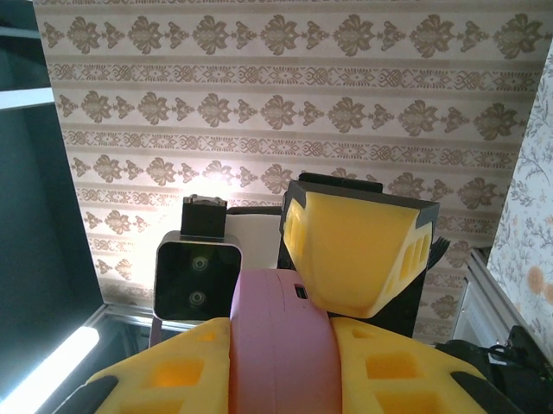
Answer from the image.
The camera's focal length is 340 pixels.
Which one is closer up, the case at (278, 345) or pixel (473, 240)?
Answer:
the case at (278, 345)
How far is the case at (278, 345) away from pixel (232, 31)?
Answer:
0.678 m
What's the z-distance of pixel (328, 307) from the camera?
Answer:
0.087 m
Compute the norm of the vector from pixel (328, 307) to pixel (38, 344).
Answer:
3.608 m
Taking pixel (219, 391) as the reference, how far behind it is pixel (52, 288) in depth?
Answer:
2.910 m
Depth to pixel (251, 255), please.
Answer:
0.180 m
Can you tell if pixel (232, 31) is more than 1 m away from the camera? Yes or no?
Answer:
no
